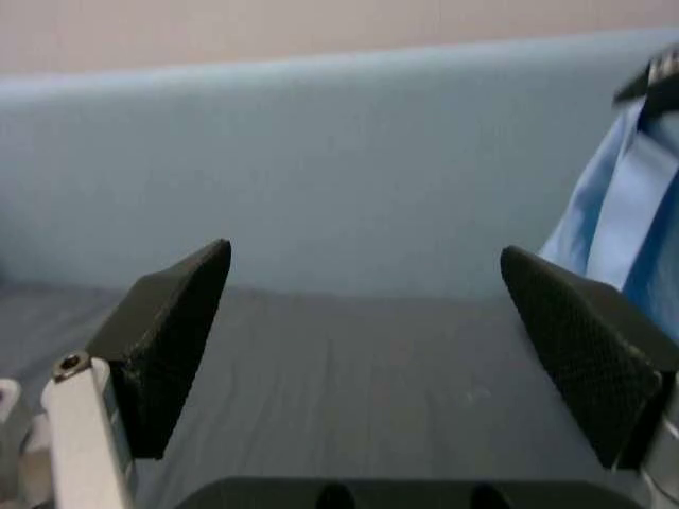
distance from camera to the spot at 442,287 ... 71.7 cm.
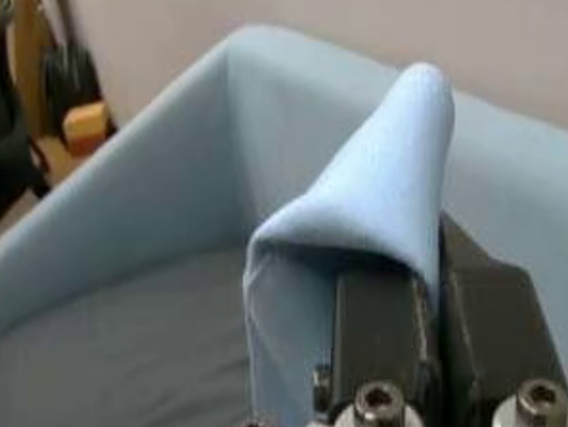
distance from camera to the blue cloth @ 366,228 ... 12.7 cm.
